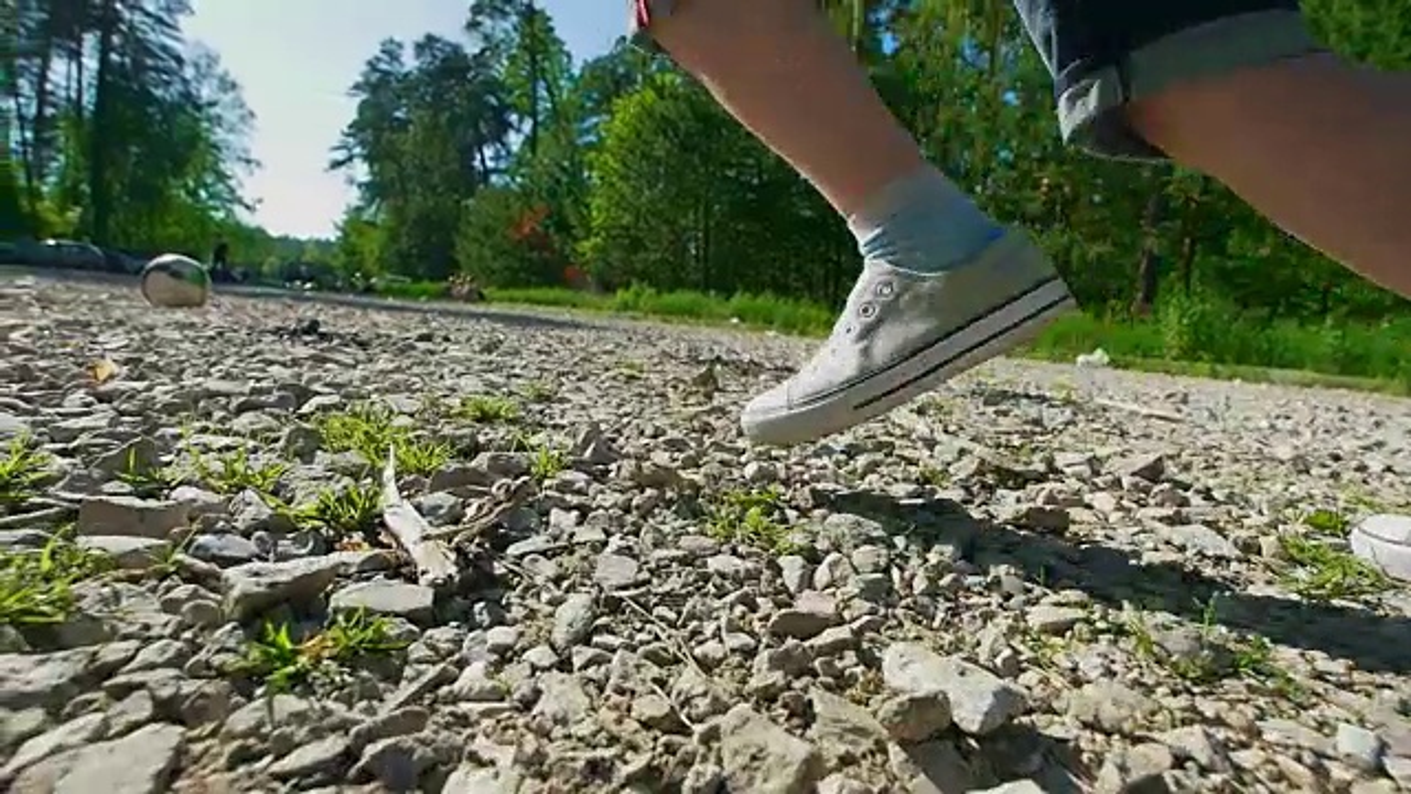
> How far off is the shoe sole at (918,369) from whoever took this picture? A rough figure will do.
78 cm.
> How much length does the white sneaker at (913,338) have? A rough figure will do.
26 cm.
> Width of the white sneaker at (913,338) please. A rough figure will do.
10 cm.
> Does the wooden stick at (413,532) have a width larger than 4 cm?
Nope.
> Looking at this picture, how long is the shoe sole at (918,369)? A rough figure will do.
26 cm.
